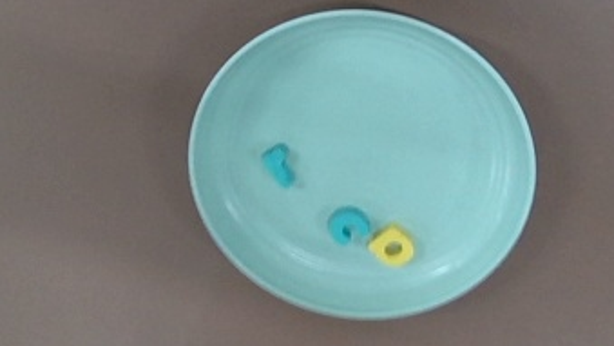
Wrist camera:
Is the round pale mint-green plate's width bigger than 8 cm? Yes.
